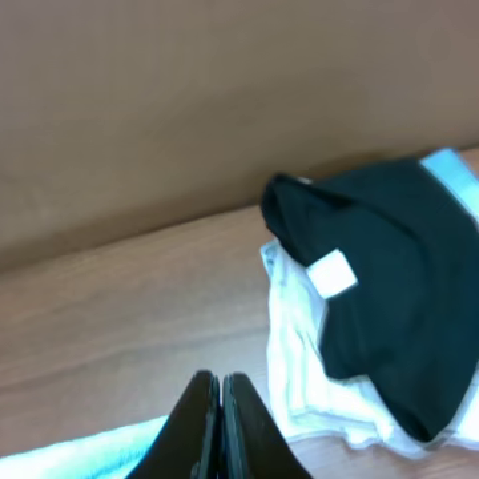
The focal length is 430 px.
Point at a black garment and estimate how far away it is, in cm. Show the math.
Pixel: (443, 297)
Edge pixels: (276, 177), (475, 367)
Span in the image = sqrt((475 - 276)**2 + (367 - 177)**2) = 275 px
True span ~ 22.1 cm
Distance = focal length * true span / span in the image = 430 * 22.1 / 275 = 34.6 cm
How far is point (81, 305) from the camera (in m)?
0.554
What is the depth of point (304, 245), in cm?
35.0
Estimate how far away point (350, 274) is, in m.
0.337
